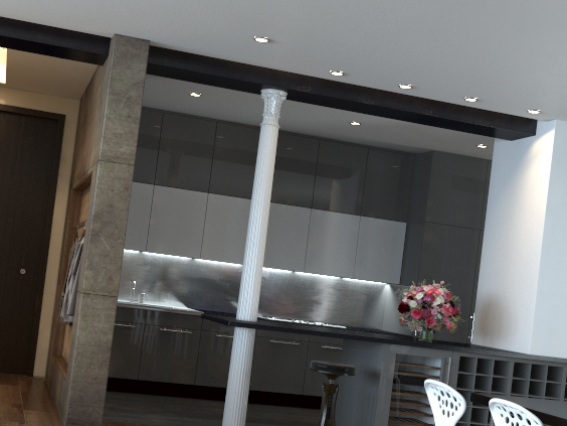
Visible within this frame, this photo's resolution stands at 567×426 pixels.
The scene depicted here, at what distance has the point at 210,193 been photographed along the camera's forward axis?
9.72m

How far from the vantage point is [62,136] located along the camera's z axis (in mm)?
9483

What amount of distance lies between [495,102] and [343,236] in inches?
120

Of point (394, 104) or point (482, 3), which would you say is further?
point (394, 104)

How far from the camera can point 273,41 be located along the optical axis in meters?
6.53

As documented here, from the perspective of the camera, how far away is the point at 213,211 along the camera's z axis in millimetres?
9712

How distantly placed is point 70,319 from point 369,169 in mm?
4286

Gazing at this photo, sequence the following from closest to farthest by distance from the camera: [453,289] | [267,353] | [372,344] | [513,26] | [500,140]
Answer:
[513,26] < [372,344] < [500,140] < [267,353] < [453,289]

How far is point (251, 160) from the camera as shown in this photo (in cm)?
988

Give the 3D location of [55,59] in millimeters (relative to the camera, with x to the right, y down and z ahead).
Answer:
(-2008, -1344, 7864)

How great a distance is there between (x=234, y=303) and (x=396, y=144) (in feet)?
8.36

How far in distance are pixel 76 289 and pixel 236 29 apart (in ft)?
8.22

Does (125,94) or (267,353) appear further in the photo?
(267,353)

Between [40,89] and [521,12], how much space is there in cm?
551

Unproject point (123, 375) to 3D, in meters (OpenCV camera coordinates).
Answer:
(-1.63, 1.64, 8.92)

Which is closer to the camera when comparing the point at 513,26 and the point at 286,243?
the point at 513,26

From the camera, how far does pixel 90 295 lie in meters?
6.63

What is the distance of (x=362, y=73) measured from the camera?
280 inches

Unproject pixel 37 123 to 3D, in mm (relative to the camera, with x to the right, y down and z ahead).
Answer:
(-2631, -956, 9502)

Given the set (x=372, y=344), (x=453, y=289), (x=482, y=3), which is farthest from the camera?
(x=453, y=289)

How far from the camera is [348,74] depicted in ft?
23.6

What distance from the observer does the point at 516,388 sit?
7.97 m

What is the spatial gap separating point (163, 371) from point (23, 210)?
2281 mm
